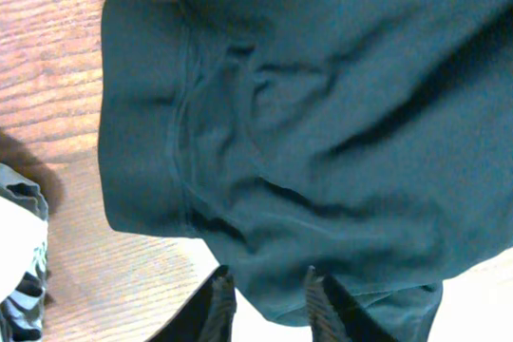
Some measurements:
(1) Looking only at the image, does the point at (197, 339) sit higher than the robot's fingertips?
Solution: Nope
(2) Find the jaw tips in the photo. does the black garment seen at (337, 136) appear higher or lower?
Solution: Higher
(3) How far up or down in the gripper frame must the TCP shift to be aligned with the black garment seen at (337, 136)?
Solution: Down 2.0 cm
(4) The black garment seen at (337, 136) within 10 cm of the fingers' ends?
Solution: Nope
